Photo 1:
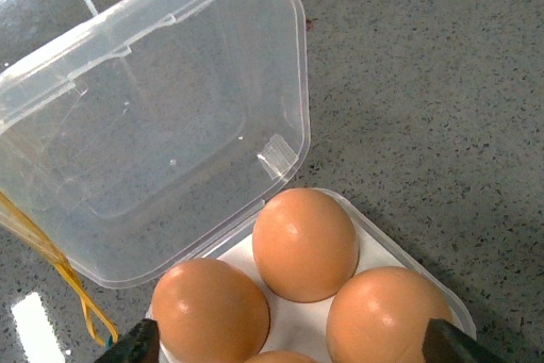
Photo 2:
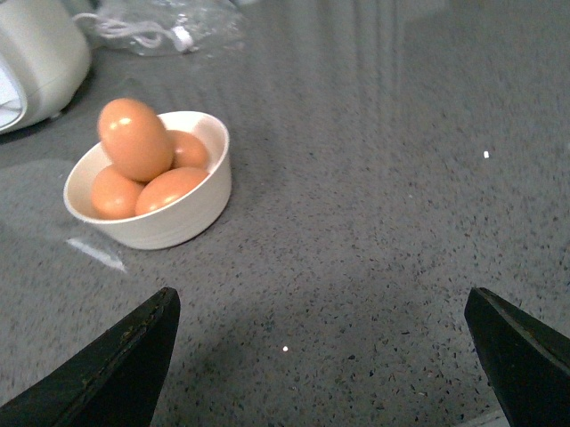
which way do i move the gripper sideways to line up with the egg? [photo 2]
Left
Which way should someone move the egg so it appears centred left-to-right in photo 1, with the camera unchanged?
Left
